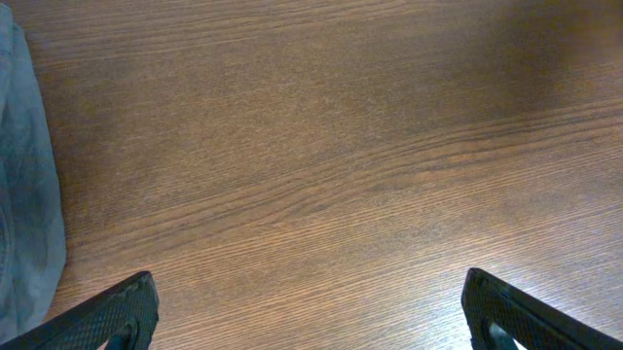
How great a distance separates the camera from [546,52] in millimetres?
325

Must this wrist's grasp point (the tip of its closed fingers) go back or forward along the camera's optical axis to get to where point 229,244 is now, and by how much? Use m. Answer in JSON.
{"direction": "forward", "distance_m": 0.153}

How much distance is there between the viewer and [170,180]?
25.5 centimetres

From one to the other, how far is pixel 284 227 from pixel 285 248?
0.053 feet

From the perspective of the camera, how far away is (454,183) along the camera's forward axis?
281 mm

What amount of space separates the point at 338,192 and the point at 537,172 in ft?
0.63

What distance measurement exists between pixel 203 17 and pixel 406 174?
235 millimetres

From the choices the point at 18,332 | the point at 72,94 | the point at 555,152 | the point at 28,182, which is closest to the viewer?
the point at 18,332

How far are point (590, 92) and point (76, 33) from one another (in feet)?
1.62

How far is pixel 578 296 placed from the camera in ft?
0.88

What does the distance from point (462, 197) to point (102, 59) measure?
33.7 centimetres

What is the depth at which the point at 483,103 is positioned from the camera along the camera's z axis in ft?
0.99

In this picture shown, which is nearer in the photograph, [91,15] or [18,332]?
[18,332]

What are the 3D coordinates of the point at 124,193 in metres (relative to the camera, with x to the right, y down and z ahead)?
(-0.149, 0.014, 0.248)

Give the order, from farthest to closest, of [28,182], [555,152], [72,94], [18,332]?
[555,152] > [72,94] > [28,182] > [18,332]

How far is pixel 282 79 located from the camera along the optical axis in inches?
11.25

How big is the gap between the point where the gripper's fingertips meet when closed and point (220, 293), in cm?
16.9

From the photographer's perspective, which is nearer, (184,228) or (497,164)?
(184,228)

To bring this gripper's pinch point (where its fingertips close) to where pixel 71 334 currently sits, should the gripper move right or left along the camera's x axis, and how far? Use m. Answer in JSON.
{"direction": "left", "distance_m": 0.047}

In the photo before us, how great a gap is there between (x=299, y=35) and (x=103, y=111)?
184mm

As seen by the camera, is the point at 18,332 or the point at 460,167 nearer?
the point at 18,332

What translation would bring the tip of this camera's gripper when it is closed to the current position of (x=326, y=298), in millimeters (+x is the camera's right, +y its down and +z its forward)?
(12, 63, 152)

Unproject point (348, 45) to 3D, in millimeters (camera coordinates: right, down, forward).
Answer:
(34, -125, 302)

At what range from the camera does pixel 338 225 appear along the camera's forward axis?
0.26 m

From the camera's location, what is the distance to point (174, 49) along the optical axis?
0.28 meters

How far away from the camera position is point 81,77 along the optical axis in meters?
0.27

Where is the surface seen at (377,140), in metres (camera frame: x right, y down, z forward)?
(0.057, -0.032, 0.282)
